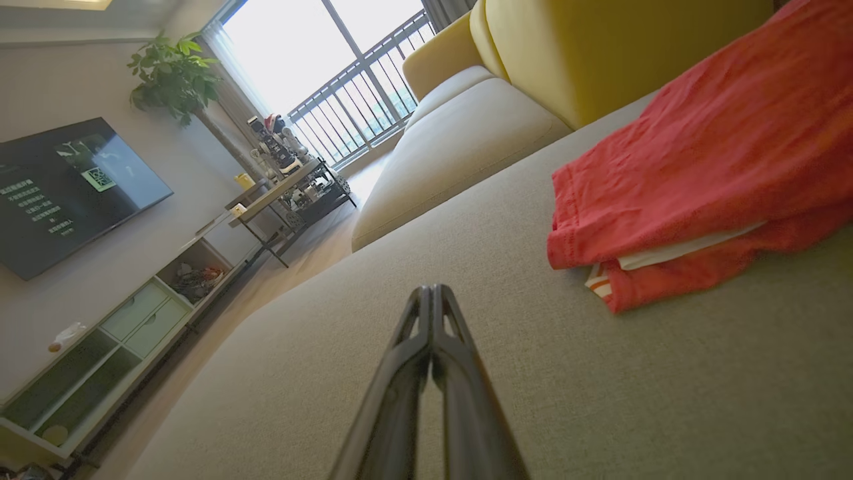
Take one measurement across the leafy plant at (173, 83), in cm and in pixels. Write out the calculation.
True size ≈ 63.7 cm
Opposite edges: (173, 42), (174, 118)
Size in pixels = √((174 - 173)² + (118 - 42)²) = 76 px
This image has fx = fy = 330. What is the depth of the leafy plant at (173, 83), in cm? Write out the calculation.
Depth = focal length · true size / size in pixels = 330 · 63.7 / 76 = 276.6 cm
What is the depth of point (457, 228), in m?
0.395
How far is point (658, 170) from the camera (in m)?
0.215
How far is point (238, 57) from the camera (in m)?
3.593
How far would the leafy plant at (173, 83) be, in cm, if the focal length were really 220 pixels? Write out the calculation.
Depth = focal length · true size / size in pixels = 220 · 63.7 / 76 = 184.4 cm
